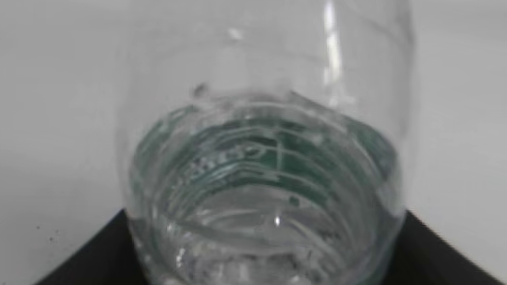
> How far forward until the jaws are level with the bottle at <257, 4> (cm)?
27.0 cm
